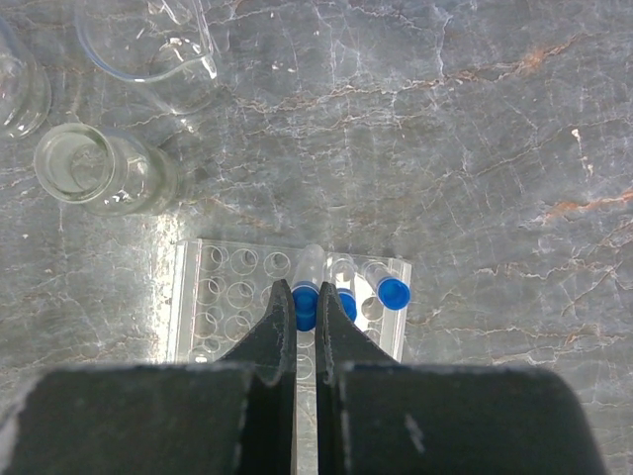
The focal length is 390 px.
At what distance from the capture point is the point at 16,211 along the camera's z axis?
0.242m

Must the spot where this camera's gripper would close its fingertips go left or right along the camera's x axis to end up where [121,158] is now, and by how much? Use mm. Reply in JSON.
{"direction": "left", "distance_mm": 85}

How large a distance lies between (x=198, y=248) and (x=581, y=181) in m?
0.256

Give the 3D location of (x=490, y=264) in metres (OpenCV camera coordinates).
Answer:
(0.117, 0.017, 0.255)

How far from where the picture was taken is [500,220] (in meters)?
0.254

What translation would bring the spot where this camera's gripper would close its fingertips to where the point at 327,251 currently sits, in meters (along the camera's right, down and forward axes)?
(0.011, -0.012, 0.102)

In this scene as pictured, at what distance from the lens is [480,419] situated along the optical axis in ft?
0.104

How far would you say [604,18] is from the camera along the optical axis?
0.252 meters

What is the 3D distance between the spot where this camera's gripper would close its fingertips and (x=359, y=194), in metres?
0.117

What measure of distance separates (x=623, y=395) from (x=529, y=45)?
0.245 meters

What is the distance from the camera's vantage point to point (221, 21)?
0.242m

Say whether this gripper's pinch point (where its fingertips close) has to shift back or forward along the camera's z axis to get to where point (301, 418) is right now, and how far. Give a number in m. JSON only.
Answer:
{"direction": "back", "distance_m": 0.078}

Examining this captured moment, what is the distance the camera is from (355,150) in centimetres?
24.9

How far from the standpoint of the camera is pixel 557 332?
25.9 cm

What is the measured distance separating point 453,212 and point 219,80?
6.81 inches

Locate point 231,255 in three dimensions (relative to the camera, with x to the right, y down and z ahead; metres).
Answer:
(-0.053, 0.011, 0.249)

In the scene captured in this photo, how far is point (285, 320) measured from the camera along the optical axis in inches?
4.10

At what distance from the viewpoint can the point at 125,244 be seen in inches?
9.68

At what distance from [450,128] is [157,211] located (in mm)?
194

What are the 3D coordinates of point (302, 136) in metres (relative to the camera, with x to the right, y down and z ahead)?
(-0.008, -0.065, 0.247)

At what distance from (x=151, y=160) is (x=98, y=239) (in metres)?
0.080

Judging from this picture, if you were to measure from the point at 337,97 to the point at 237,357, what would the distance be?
205mm
